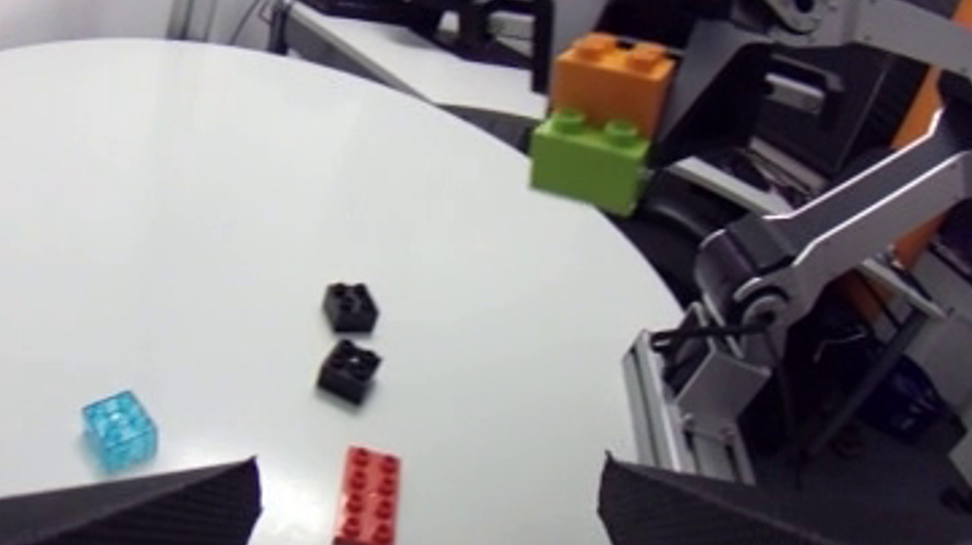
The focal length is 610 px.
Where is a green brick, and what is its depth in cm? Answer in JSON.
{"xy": [589, 160], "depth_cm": 16.1}
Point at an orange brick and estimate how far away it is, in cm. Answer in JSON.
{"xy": [606, 76], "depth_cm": 15.8}
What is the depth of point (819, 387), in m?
1.582
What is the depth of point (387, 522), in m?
0.309
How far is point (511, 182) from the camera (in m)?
0.773
